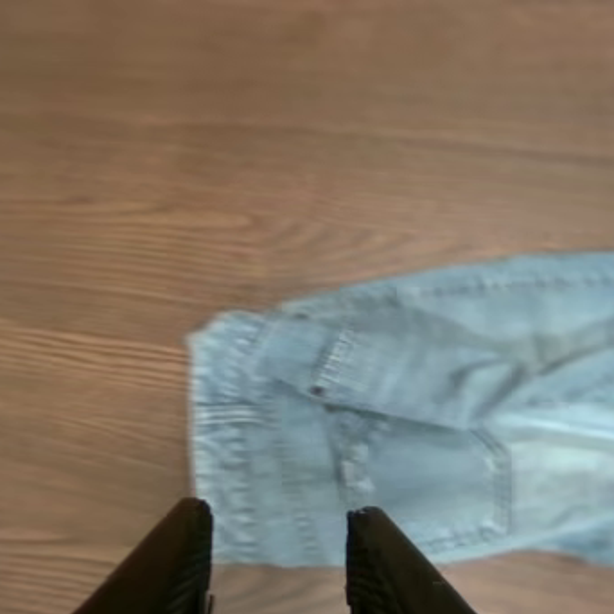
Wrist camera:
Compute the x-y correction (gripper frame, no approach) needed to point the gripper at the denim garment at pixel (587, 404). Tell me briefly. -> Go 0.237 meters right and 0.184 meters down.
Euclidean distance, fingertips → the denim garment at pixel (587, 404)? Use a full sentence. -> From the end effector fingertips to the denim garment at pixel (587, 404) it is 0.431 meters.
